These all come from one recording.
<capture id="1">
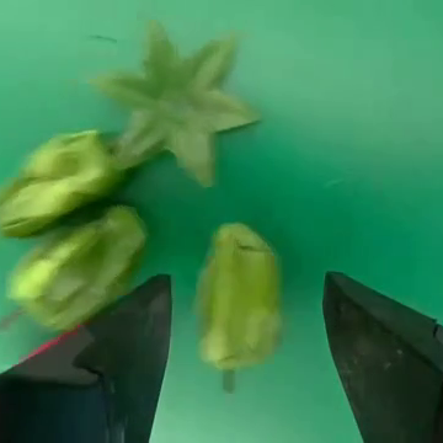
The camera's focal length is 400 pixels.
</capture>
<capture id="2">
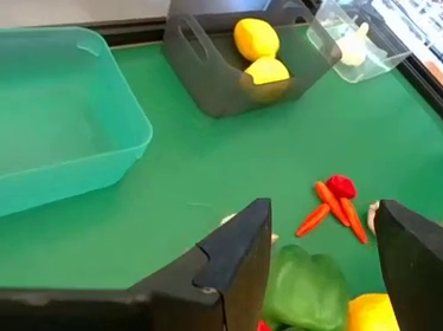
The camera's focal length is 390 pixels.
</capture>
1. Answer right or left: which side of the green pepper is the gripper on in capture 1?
right
